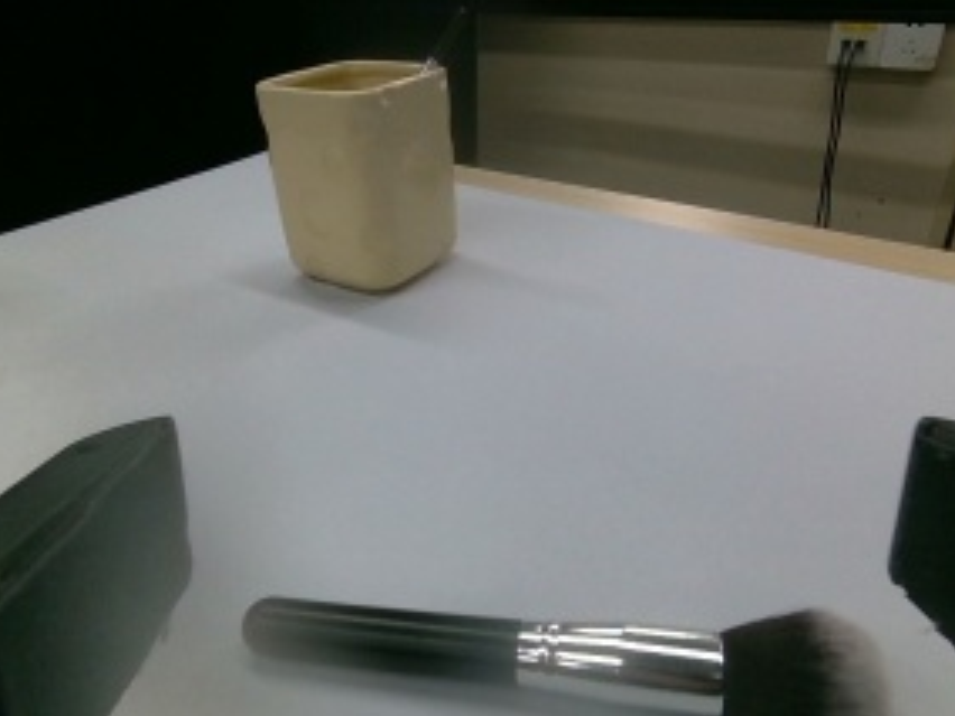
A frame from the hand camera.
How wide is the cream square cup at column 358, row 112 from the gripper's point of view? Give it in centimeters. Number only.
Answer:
9.7
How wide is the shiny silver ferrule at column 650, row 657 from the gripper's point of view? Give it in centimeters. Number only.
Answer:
1.4
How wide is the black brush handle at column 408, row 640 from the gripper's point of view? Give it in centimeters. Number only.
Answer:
1.5
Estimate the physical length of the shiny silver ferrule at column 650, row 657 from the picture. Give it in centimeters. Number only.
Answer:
4.9
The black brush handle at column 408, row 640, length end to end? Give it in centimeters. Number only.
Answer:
7.7
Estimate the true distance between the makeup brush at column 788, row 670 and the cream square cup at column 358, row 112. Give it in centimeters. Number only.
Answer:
29.8
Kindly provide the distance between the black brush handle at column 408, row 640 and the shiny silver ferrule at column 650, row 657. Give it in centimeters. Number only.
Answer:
6.2
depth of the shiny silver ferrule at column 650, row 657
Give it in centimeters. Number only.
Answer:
18.1
